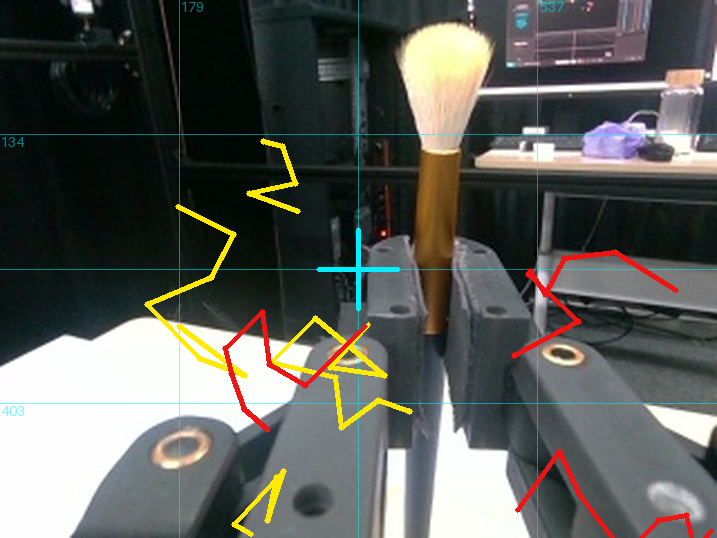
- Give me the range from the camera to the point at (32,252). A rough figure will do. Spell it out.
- One hundred seventeen centimetres
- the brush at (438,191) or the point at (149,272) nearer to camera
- The brush at (438,191)
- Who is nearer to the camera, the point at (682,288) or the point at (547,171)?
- The point at (547,171)
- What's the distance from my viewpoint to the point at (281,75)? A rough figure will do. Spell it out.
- One hundred fifty-six centimetres
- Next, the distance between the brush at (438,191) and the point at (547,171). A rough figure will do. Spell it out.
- Ninety-eight centimetres
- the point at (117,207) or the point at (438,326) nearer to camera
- The point at (438,326)
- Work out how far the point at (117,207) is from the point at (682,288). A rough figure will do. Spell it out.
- One hundred sixty-seven centimetres
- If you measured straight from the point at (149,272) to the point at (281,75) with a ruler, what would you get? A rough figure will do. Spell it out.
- Seventy-three centimetres
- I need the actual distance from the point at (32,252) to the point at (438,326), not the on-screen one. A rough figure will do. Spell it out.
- One hundred thirty-one centimetres
